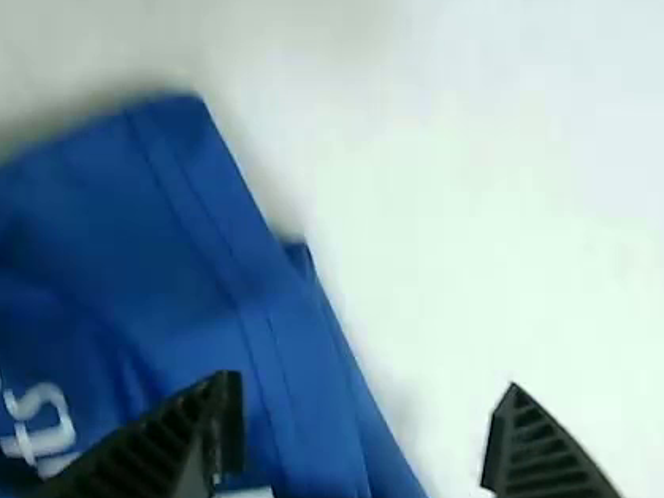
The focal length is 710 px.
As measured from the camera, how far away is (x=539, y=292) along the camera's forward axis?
210 millimetres

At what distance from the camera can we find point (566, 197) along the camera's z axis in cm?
20.8

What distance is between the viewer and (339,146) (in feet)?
0.635

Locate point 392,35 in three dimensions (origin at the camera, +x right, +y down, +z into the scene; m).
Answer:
(0.015, -0.055, 0.192)

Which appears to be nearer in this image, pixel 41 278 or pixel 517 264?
pixel 41 278

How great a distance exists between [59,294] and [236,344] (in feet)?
0.149

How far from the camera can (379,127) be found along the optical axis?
0.195m

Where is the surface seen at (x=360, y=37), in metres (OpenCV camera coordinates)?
(0.007, -0.055, 0.191)

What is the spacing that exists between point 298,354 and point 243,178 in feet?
0.156

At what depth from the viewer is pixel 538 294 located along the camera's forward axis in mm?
210

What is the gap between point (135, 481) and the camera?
9.7 centimetres

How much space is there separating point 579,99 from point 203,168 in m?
0.105

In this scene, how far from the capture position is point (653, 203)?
0.213m

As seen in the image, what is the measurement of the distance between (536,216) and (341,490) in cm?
9.4

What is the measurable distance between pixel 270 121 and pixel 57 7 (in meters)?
0.059

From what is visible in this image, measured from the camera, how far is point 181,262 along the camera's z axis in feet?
0.576

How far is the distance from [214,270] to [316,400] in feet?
0.146

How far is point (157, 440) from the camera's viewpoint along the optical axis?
0.109m

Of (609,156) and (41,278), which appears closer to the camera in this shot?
(41,278)

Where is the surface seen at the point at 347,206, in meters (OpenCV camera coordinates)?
(0.004, -0.011, 0.196)
